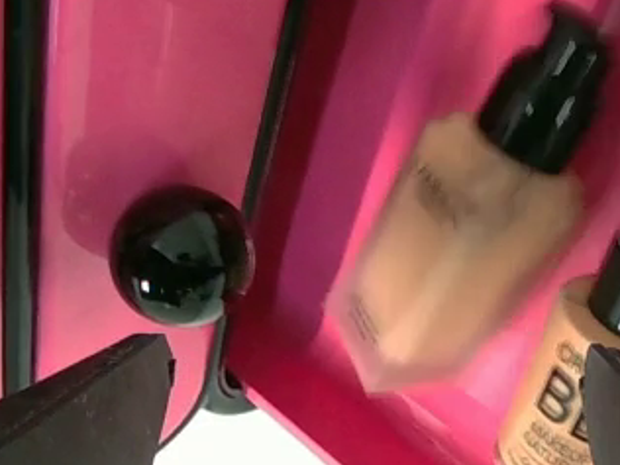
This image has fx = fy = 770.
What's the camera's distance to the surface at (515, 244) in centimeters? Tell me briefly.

Close to 17.8 cm.

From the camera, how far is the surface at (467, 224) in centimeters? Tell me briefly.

It's roughly 17.7 cm from the lens.

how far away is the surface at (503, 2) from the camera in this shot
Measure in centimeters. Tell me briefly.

It's 18.9 cm away.

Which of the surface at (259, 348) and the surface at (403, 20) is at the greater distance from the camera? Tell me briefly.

The surface at (259, 348), by depth.

